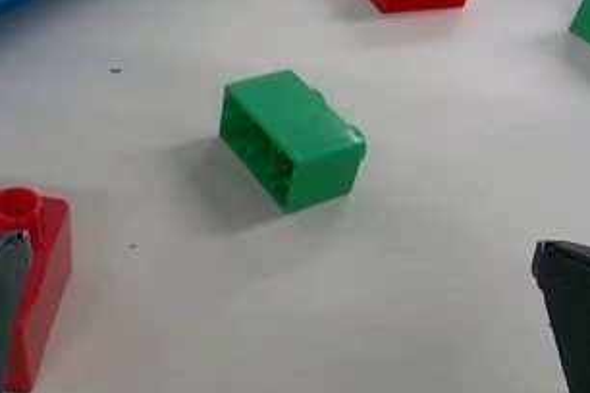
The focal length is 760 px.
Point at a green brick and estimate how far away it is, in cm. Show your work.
Pixel: (294, 143)
Endpoints: (245, 81), (342, 196)
Size in pixels = sqrt((342 - 245)**2 + (196 - 81)**2) = 150 px
Physical size ~ 3.5 cm
Depth = focal length * physical size / size in pixels = 760 * 3.5 / 150 = 17.7 cm
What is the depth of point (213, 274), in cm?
15.6
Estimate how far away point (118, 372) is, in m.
0.135
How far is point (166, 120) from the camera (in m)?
0.191
